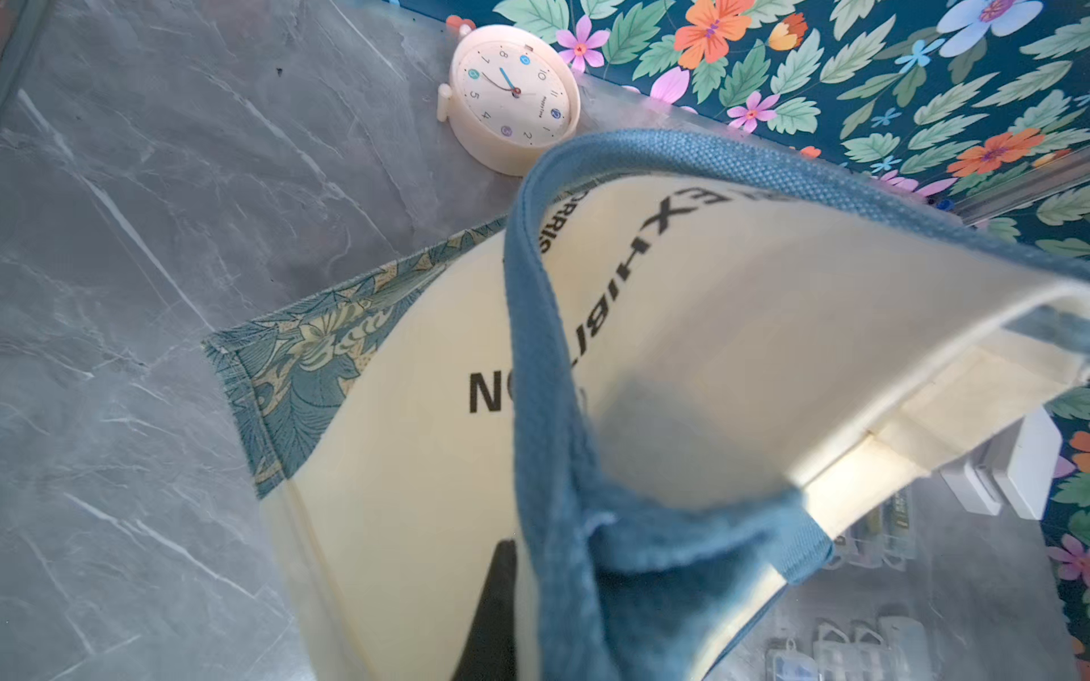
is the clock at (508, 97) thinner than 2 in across no
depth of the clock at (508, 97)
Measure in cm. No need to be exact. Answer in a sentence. The clock at (508, 97) has a depth from the camera of 35 cm.
